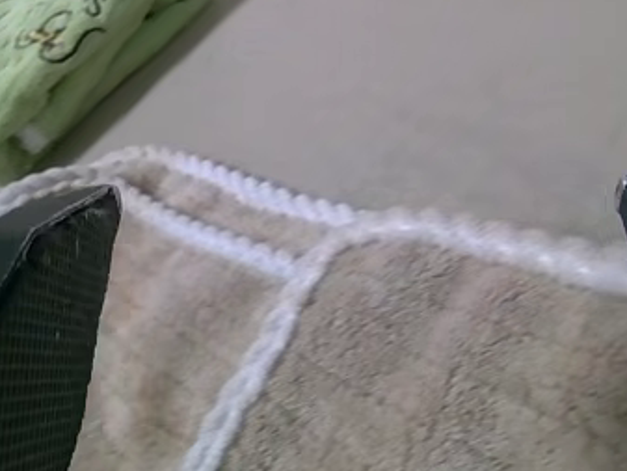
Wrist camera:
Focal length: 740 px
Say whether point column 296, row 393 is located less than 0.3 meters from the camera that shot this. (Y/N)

Y

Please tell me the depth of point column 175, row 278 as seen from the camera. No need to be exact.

25 centimeters

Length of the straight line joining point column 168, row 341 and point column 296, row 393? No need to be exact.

6 centimeters

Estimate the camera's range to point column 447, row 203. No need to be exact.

21 centimeters

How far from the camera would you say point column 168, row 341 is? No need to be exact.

23 centimeters

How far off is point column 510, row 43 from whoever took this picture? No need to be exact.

24 centimeters

